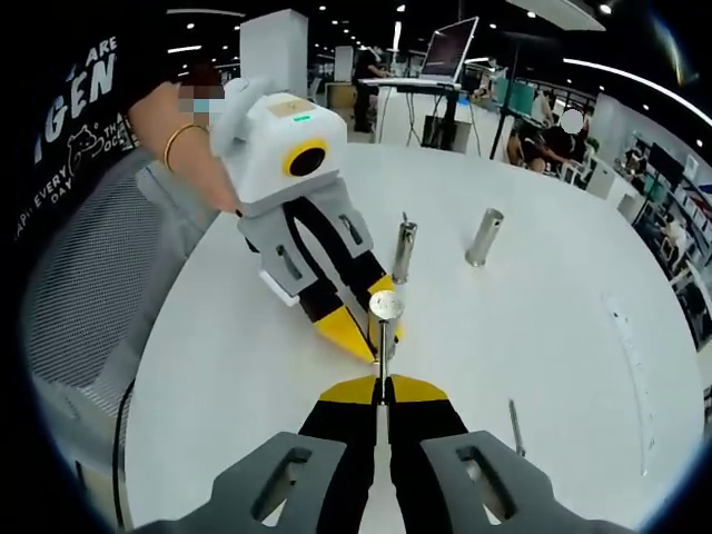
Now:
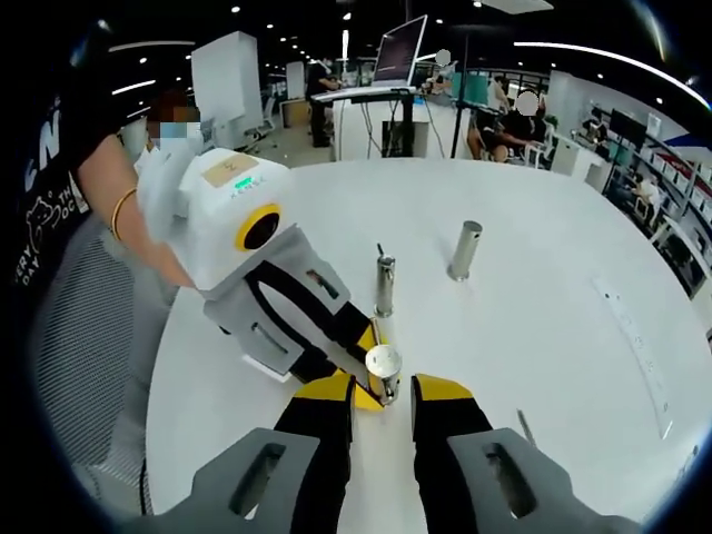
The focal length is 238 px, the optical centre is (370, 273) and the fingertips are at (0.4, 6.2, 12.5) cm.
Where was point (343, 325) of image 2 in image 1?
[359, 271]
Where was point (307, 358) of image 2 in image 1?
[318, 288]
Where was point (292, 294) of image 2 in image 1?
[320, 235]
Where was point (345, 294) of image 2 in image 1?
[368, 243]
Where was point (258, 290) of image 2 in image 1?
[292, 221]
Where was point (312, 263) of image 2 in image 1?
[345, 209]
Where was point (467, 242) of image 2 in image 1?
[487, 229]
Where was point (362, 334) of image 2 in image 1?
[373, 283]
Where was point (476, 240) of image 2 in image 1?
[496, 228]
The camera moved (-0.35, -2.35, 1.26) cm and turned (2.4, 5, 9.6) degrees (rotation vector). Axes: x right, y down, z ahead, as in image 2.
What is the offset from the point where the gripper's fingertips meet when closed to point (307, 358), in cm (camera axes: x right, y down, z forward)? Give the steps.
In image 1: (318, 288)
Lens distortion: too large to triangulate
Estimated depth ≈ 13.1 cm
Right of the camera ≈ -3.7 cm
Down from the camera ≈ 5.1 cm
Offset = (right, down, depth) − fingertips = (-3.7, 5.1, 13.1) − (0.4, 6.2, 12.5) = (-4.1, -1.1, 0.6) cm
Between the fingers? maybe
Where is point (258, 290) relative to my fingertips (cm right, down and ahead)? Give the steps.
In image 1: (292, 221)
Lens distortion: too large to triangulate
Estimated depth ≈ 13.4 cm
Right of the camera ≈ -6.9 cm
Down from the camera ≈ 1.1 cm
Offset = (right, down, depth) − fingertips = (-6.9, 1.1, 13.4) − (0.4, 6.2, 12.5) = (-7.3, -5.1, 0.9) cm
Between the fingers? no
